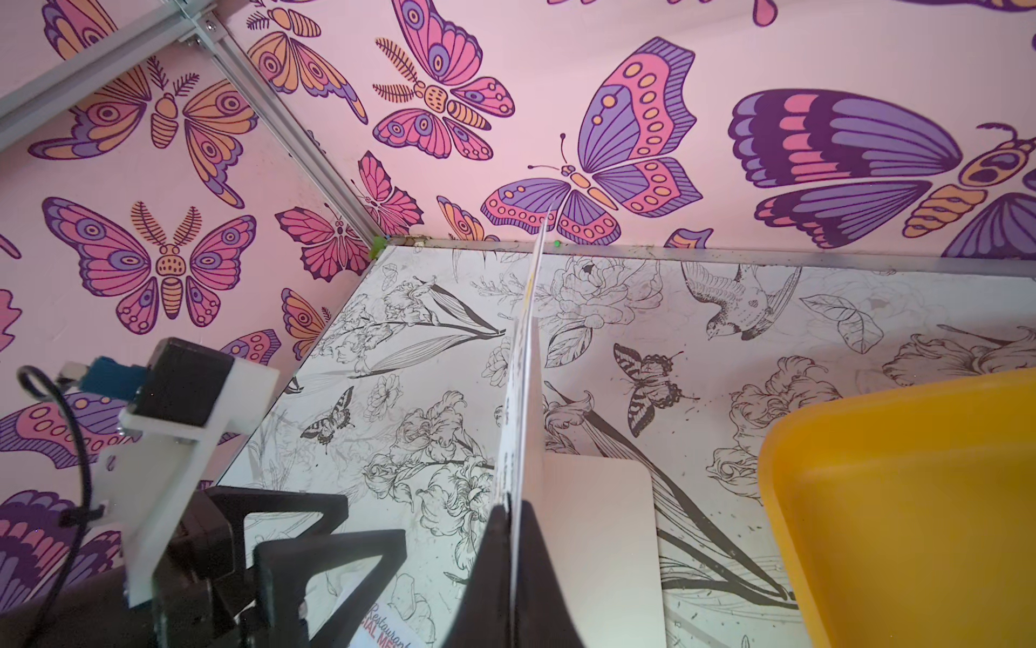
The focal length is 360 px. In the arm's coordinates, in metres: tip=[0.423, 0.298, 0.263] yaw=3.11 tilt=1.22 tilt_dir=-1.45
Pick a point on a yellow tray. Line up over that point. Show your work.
Yellow tray: pixel (897, 504)
Going straight down, the gripper lands at: (637, 618)
Error right in the picture ≈ 0.182 m
Error up in the picture ≈ 0.054 m
Picture right, in the arm's axes = (cos(yaw), sin(yaw)) = (cos(3.11), sin(3.11)) = (-1.000, 0.032)
Picture up, in the arm's axes = (-sin(yaw), cos(yaw)) = (-0.032, -1.000)
Move = error right × picture right + error up × picture up = 0.182 × (-1.000, 0.032) + 0.054 × (-0.032, -1.000) = (-0.184, -0.048) m
Goal = tip + move = (0.423, 0.298) + (-0.184, -0.048) = (0.239, 0.250) m
Length of the move = √((-0.184)² + (-0.048)²) = 0.190 m
Lined up to begin with (within 0.02 m)? 0.190 ≥ 0.02, so no
